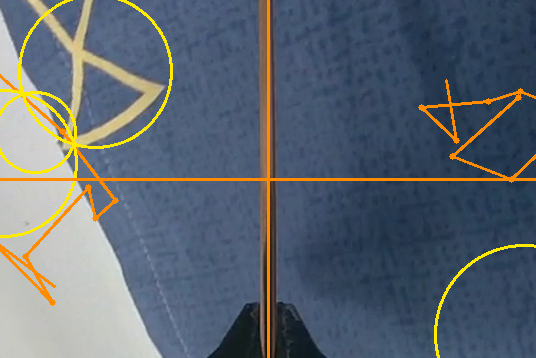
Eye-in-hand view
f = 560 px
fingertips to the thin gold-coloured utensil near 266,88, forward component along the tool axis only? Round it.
4 cm.
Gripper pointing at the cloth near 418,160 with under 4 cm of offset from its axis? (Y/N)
N.
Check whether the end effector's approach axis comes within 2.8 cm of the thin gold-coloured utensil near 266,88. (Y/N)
N.
